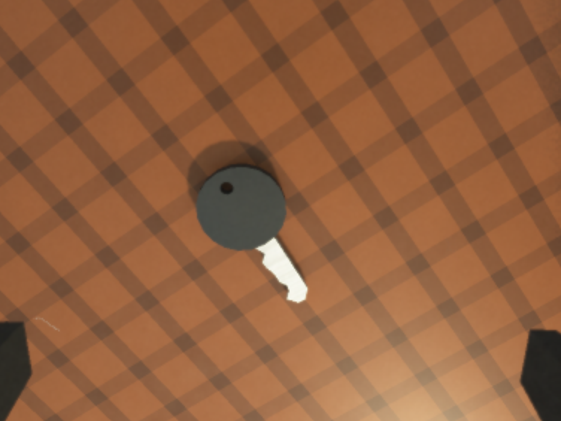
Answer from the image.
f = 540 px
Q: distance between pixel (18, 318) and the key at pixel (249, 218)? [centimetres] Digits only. 8.7
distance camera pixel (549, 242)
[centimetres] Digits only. 17.5
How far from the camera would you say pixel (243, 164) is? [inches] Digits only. 6.4
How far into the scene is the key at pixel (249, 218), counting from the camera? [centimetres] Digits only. 16.6
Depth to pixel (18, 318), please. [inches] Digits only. 7.2
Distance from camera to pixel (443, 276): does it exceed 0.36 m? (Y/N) N
